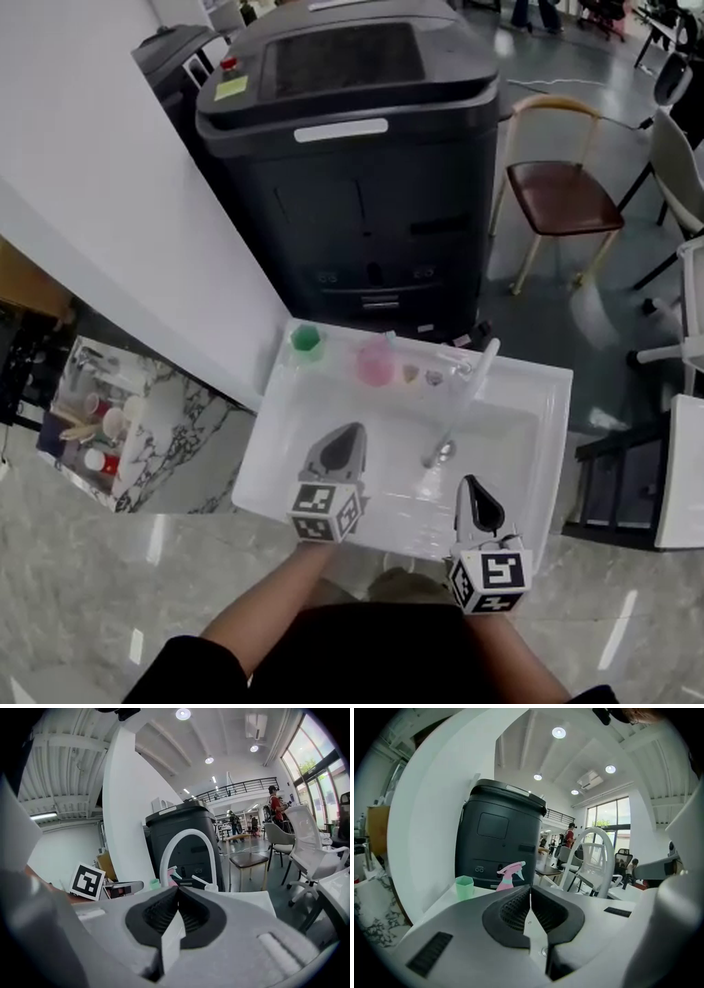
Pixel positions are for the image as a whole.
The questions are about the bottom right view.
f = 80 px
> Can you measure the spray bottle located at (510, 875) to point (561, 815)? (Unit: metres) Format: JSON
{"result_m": 7.26}
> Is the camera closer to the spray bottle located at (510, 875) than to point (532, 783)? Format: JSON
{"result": true}
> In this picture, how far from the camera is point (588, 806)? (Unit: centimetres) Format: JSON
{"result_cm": 523}
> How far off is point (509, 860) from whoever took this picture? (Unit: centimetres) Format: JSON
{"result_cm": 49}
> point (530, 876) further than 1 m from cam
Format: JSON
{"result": false}
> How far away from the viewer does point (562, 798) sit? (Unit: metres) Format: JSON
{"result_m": 5.95}
